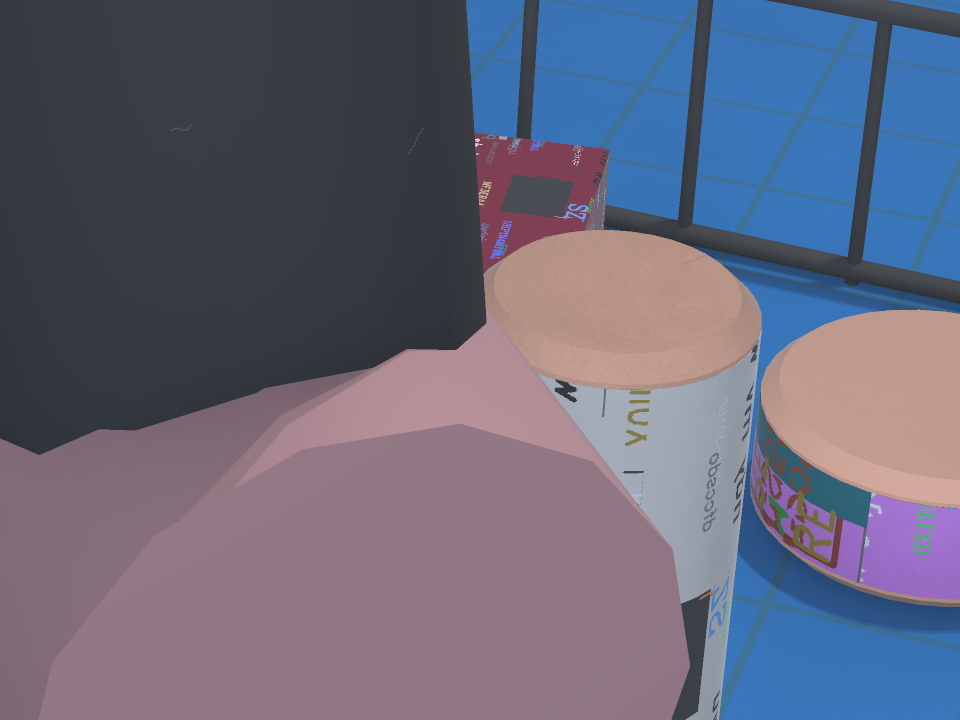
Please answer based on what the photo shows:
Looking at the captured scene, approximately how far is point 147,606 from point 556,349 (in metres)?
0.18

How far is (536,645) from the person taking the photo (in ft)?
1.24

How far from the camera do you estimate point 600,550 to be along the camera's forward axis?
1.230ft

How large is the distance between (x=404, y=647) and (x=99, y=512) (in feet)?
0.14

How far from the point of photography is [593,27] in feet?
3.15

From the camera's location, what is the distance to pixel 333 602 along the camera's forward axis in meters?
0.36

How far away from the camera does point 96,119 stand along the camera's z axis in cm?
34.1

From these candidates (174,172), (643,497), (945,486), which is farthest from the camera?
(945,486)

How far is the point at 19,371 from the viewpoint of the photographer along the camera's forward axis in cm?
36.9

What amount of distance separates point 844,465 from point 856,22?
1.056 ft

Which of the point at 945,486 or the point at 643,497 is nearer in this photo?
the point at 643,497

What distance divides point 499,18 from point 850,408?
0.30m

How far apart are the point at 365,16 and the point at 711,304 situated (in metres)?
0.21

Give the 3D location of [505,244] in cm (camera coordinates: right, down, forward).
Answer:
(0.6, -2.9, 74.9)

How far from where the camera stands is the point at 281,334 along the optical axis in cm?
35.8

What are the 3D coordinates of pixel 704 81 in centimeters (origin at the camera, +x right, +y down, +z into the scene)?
(6.1, -7.5, 81.1)

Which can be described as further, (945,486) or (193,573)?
(945,486)

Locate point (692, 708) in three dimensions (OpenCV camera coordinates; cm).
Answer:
(4.0, 6.6, 56.9)

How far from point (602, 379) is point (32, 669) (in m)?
0.18

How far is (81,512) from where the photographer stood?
36.1 cm

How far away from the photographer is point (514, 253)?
55.3 cm

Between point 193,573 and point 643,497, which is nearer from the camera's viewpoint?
point 193,573

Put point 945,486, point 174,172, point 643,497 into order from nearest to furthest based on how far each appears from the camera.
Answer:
point 174,172 → point 643,497 → point 945,486
